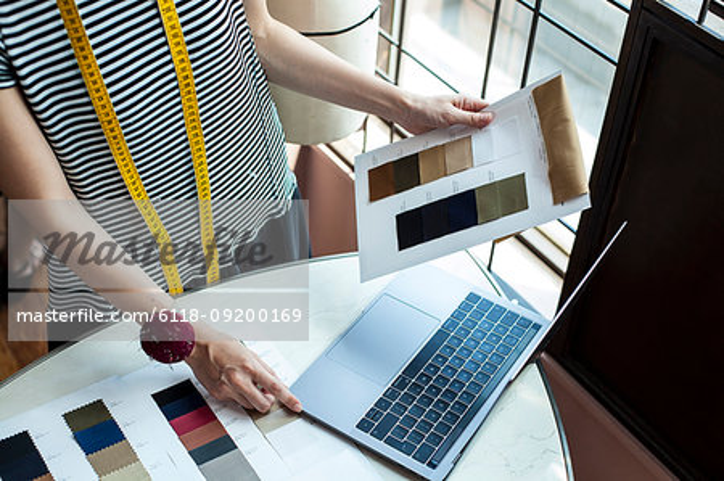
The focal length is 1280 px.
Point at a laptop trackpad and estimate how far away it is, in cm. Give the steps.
Position in the image: (383, 340)
Edge pixels: (341, 364), (423, 312)
Size in the image = √((423 - 341)² + (364 - 312)²) = 97 px
Actual size ≈ 13.1 cm
Distance = focal length · actual size / size in the image = 1280 · 13.1 / 97 = 172.9 cm
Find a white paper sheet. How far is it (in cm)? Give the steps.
Position in the image: (486, 168)
Edge pixels: (357, 238), (544, 145)
Size in the image = √((544 - 357)² + (238 - 145)²) = 209 px
Actual size ≈ 27.4 cm
Distance = focal length · actual size / size in the image = 1280 · 27.4 / 209 = 167.8 cm
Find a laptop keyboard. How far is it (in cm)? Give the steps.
Position in the image: (449, 380)
Edge pixels: (390, 444), (510, 311)
Size in the image = √((510 - 390)² + (444 - 311)²) = 179 px
Actual size ≈ 23.5 cm
Distance = focal length · actual size / size in the image = 1280 · 23.5 / 179 = 168.0 cm
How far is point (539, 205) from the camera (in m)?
1.60
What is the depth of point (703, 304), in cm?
194.9
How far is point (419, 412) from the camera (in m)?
1.62
